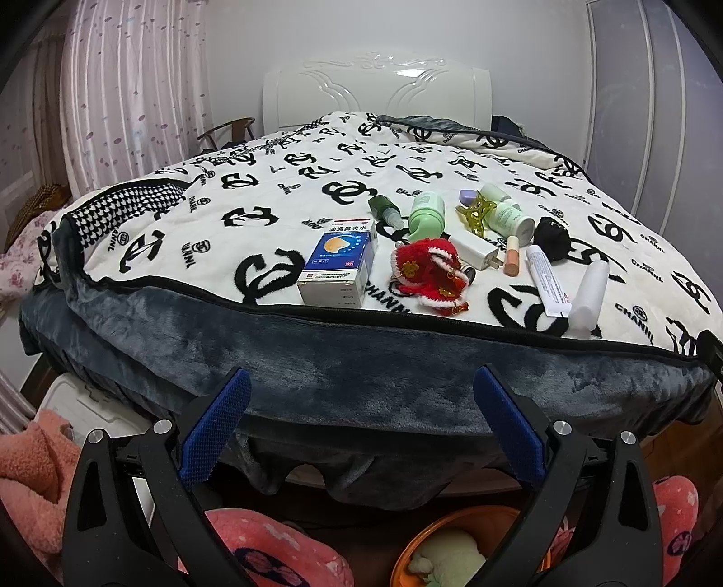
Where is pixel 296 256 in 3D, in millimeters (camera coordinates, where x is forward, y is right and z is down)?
(312, -78, -43)

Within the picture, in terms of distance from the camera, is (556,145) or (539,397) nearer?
(539,397)

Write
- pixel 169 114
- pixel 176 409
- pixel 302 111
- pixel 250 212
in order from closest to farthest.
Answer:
pixel 176 409 < pixel 250 212 < pixel 169 114 < pixel 302 111

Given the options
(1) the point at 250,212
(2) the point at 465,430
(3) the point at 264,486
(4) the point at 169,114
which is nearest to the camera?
(2) the point at 465,430

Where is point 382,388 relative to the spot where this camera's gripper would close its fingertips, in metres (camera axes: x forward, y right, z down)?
(0.060, 0.013, 0.033)

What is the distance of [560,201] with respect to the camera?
1.495 feet

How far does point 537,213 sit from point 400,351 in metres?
0.387

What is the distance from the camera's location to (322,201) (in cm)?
46.0

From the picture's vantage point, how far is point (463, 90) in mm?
1570

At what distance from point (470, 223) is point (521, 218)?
0.245ft

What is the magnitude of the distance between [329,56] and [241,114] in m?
0.914

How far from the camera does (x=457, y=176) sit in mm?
552

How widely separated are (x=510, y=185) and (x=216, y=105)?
2550mm

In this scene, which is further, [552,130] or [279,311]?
[552,130]

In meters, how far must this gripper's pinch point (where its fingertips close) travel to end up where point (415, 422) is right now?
0.084

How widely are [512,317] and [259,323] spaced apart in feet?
0.737

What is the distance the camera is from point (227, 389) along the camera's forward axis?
8.7cm

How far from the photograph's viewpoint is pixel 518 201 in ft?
1.449

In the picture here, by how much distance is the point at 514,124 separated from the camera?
1617 mm

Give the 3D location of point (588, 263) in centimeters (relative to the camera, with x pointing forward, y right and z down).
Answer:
(27.8, 29.8, -4.0)

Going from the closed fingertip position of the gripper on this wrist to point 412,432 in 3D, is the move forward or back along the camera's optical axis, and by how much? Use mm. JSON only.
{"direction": "forward", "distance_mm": 49}

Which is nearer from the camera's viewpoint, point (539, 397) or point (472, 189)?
point (539, 397)

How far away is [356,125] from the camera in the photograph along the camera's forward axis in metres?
1.012

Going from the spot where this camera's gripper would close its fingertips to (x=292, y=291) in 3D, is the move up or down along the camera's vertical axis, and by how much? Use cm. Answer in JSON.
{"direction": "up", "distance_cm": 3.6}

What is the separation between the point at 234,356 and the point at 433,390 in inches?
6.38

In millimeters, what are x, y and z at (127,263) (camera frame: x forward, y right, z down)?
(300, -352, -43)

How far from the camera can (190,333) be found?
223mm
